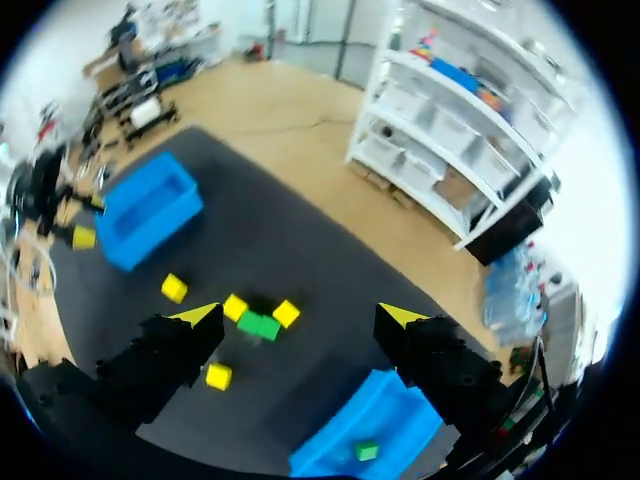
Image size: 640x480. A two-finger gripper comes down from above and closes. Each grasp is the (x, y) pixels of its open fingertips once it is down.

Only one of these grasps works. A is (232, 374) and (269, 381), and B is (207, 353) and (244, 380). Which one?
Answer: B

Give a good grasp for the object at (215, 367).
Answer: [[206, 368], [237, 380]]

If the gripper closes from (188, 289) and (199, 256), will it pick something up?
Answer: No

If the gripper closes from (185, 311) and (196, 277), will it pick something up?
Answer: No

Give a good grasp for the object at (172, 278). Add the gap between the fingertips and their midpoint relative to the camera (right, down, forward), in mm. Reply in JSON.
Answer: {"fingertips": [[165, 304], [190, 277]], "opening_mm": 70, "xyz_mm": [-224, 101, 308]}

